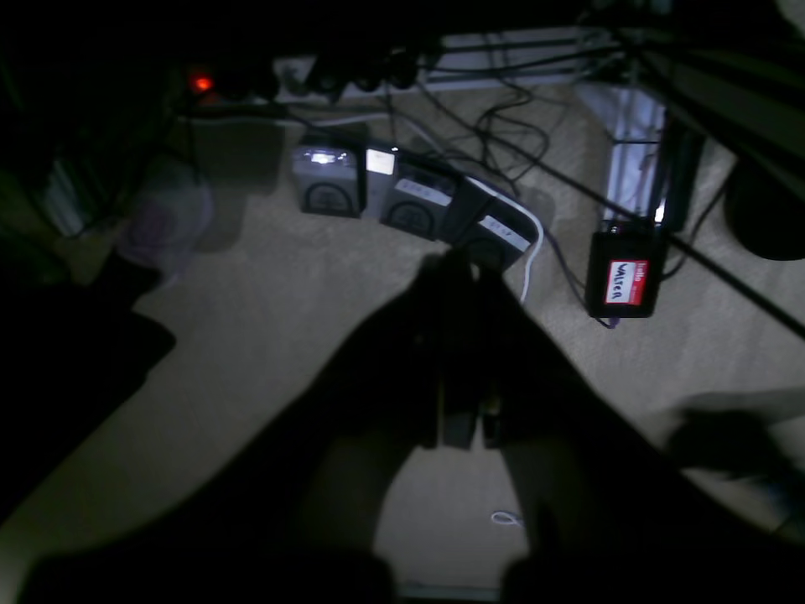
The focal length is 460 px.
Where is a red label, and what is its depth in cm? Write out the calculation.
Pixel: (627, 282)
Opposite edges: (623, 304), (630, 260)
Span in the image = √((630 - 623)² + (304 - 260)²) = 45 px
Physical span ≈ 6.8 cm
Distance from the camera = focal length × physical span / span in the image = 460 × 6.8 / 45 = 69.5 cm
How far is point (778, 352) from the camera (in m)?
0.800
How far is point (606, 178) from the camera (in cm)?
61.0
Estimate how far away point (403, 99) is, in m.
0.604
